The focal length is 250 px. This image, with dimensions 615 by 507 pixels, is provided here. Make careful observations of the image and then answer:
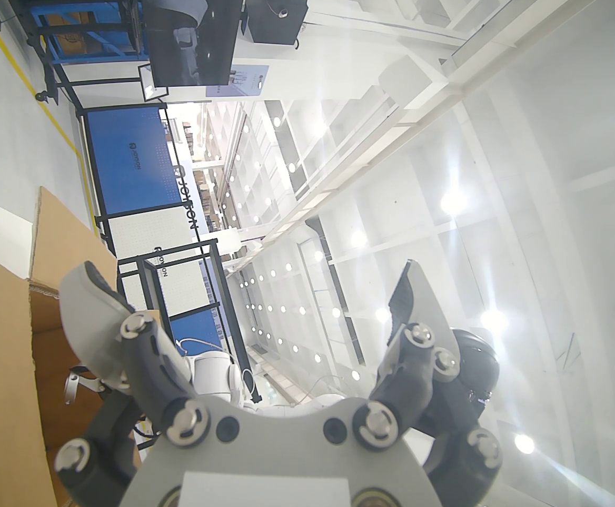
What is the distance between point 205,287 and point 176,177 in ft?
5.019

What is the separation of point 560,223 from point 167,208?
4303mm

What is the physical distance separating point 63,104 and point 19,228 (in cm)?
327.4

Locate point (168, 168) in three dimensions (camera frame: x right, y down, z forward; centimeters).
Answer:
(-184.9, -113.9, 317.4)

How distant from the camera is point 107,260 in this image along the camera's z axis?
17.53 inches

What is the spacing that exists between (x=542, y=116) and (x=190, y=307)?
425.2 cm

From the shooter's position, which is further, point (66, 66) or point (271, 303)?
point (271, 303)

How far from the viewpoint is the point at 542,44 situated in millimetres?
2277

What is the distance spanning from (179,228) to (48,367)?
10.035ft

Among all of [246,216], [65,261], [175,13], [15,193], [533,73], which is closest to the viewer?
[65,261]

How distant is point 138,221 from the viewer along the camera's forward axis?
117.70 inches

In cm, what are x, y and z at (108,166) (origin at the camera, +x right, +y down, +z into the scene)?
(-250.1, -109.4, 287.0)

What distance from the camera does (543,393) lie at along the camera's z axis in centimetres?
278.5

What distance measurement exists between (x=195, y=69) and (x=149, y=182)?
1487 mm

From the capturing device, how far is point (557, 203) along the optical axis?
7.975 feet

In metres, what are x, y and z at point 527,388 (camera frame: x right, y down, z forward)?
(2.529, 1.547, 2.932)

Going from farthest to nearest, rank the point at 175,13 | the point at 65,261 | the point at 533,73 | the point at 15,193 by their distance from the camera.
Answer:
1. the point at 533,73
2. the point at 175,13
3. the point at 15,193
4. the point at 65,261

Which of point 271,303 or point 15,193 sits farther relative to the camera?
point 271,303

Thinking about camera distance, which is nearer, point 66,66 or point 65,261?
point 65,261

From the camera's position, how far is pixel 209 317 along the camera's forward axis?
306.6 centimetres

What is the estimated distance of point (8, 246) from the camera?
0.399 m

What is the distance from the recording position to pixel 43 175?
1723 mm

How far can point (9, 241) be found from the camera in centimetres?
40.4
